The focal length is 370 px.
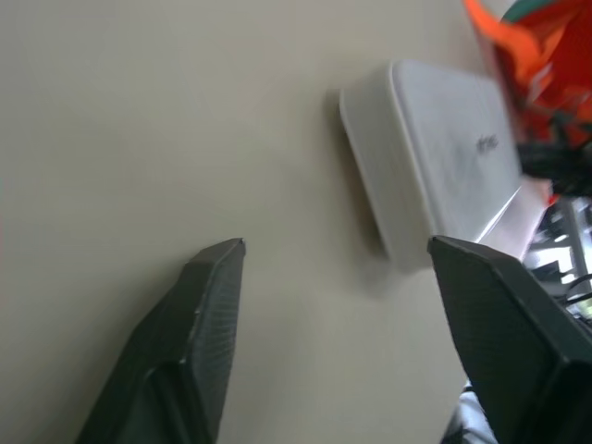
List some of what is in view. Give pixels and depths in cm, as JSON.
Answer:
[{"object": "box", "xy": [435, 156], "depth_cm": 13.1}]

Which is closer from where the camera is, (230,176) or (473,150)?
(230,176)

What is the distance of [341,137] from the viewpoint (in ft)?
0.479

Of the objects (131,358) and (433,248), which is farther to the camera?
(433,248)

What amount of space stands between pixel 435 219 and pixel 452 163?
0.103ft

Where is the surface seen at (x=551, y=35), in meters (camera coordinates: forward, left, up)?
(0.374, -0.266, 0.196)

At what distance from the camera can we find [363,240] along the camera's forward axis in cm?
14.8

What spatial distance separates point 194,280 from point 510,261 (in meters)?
0.063

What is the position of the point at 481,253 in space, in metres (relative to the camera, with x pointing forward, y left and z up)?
(0.077, -0.039, -0.006)

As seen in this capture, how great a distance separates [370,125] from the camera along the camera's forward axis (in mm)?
130

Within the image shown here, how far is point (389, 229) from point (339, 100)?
5.7 cm

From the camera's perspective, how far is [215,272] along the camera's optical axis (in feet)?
0.239

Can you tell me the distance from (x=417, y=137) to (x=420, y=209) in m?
0.025

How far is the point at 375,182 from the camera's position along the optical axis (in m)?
0.135

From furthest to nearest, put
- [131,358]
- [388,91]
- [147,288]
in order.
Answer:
[388,91] → [147,288] → [131,358]

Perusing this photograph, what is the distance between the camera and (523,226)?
32.7 centimetres

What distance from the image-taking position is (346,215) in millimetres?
142

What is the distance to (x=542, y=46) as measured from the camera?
37.2 cm
